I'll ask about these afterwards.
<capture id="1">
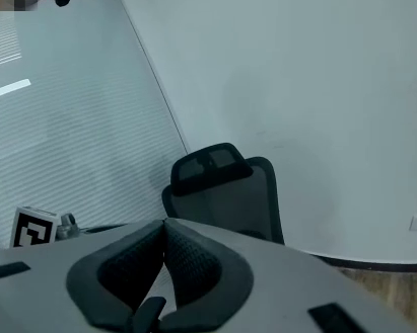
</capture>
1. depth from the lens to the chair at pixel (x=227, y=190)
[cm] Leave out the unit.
70
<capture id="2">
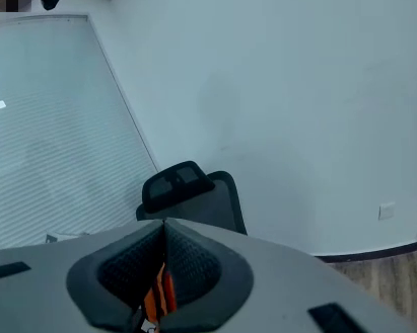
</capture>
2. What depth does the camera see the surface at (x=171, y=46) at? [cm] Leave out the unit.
76
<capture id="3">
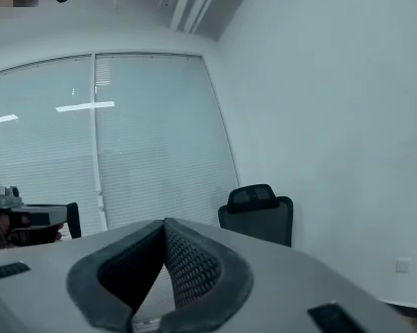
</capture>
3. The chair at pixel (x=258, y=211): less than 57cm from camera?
No.
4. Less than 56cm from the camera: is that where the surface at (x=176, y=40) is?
No.
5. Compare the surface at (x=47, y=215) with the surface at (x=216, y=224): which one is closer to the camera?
surface at (x=47, y=215)
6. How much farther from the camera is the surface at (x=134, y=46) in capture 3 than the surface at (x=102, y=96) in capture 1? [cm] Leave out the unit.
49
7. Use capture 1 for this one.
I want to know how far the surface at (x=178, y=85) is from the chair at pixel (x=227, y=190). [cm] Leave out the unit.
68
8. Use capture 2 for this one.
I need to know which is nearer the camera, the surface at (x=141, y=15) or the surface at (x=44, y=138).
surface at (x=44, y=138)
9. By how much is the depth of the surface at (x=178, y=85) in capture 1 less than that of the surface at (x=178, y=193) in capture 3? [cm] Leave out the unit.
25
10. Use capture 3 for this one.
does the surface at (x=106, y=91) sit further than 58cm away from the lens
Yes.
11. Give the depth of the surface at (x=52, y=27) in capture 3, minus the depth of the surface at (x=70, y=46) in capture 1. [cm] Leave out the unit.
22
